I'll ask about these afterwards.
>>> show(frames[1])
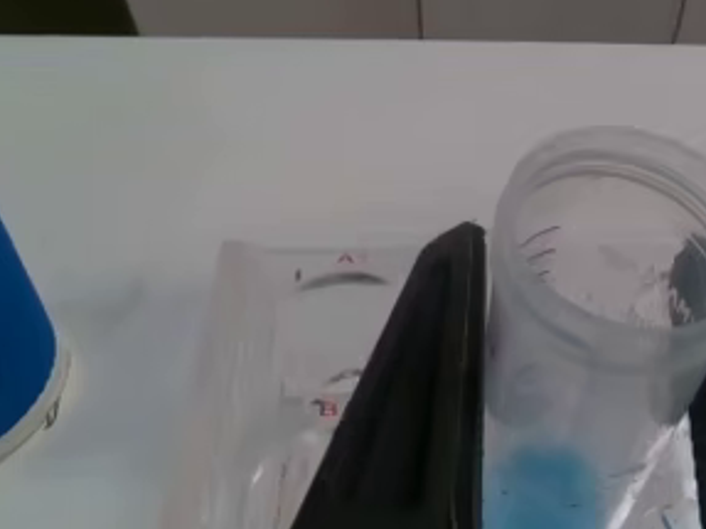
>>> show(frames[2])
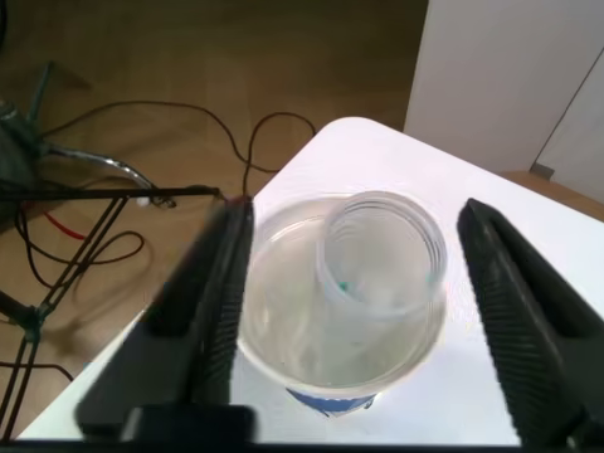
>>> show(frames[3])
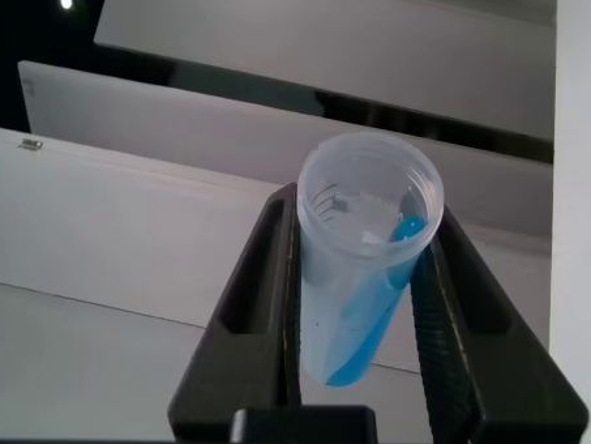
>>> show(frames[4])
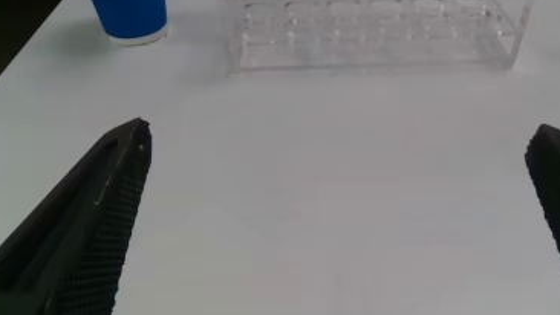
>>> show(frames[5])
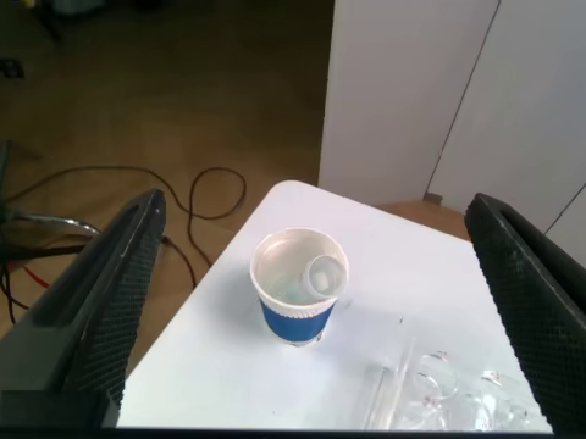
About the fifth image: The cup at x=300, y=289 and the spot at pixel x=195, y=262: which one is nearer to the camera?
the cup at x=300, y=289
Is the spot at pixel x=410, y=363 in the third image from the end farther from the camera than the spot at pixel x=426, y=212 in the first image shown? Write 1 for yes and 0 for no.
1
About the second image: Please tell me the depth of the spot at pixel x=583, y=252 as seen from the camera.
24.0 cm
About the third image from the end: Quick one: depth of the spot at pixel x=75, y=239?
103.7 cm
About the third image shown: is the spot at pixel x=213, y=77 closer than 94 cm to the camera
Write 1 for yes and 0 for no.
0
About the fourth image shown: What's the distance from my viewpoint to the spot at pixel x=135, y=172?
10.9 cm
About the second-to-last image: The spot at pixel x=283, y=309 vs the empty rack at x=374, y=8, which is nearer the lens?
the spot at pixel x=283, y=309
